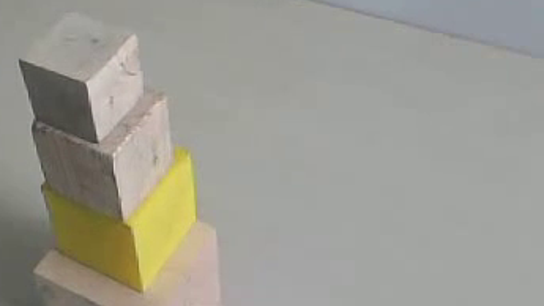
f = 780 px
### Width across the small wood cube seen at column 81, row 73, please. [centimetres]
6

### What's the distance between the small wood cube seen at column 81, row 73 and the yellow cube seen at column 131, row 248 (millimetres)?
111

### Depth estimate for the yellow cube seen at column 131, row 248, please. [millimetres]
409

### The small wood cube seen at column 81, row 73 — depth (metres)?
0.34

